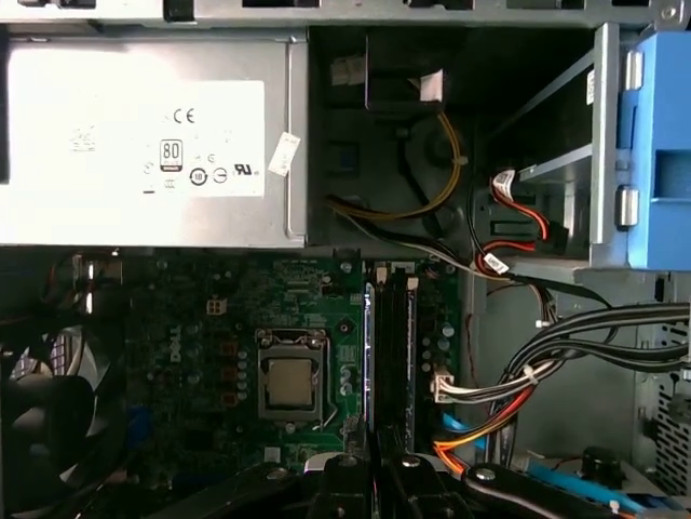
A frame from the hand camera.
The range from the camera to the point at column 36, row 131 is 6 in.
The distance from the camera to the point at column 67, row 201 is 6 in.
Between the point at column 181, row 131 and the point at column 488, row 162, the lens is nearest to the point at column 181, row 131.
Between the point at column 376, row 29 and the point at column 544, row 491, the one closer to the camera is the point at column 544, row 491.
The real-world distance between the point at column 595, row 22 and the point at column 544, row 491 is approximately 6 in.
The depth at the point at column 595, row 22 is 6 in.
